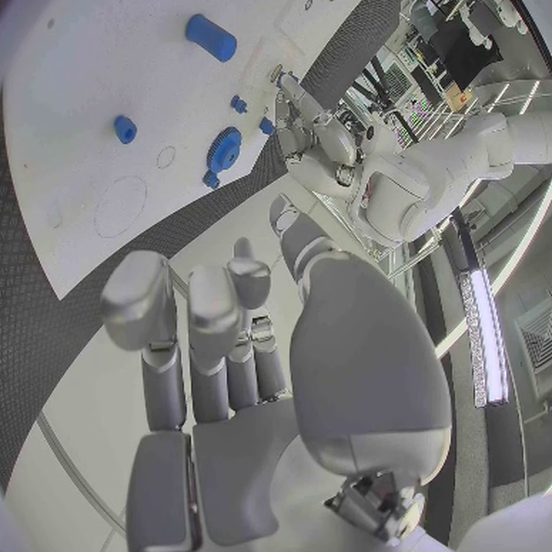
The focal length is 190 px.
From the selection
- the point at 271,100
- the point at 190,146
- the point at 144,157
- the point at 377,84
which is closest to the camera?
the point at 144,157

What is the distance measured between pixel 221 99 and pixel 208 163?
0.081 metres

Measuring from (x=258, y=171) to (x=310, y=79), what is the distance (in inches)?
9.14

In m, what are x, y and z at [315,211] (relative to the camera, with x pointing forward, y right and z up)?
(1.349, 0.286, 0.375)

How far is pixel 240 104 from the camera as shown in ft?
0.664

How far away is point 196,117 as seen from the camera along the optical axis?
175 millimetres

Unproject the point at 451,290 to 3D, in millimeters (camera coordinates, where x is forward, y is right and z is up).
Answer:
(1926, 2371, -129)

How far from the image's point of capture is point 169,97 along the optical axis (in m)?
0.128

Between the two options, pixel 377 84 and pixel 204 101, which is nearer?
pixel 204 101

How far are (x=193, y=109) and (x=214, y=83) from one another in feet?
0.101

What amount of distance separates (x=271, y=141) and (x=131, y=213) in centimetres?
33.3

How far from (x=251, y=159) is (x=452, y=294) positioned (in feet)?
9.425

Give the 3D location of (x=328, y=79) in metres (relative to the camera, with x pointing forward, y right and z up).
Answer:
(0.364, 0.119, 0.385)

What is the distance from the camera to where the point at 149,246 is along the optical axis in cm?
26.2

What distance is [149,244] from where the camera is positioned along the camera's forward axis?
0.261 meters

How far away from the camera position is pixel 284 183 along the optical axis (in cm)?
131.8

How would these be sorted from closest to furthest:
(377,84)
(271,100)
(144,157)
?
(144,157), (271,100), (377,84)

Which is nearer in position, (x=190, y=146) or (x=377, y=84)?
(x=190, y=146)

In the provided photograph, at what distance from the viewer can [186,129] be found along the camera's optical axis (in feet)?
0.575

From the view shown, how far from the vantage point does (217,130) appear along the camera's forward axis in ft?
0.729

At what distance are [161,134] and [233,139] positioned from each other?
11.6cm

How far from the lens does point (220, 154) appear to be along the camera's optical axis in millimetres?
247

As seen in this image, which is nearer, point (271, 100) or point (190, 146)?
point (190, 146)
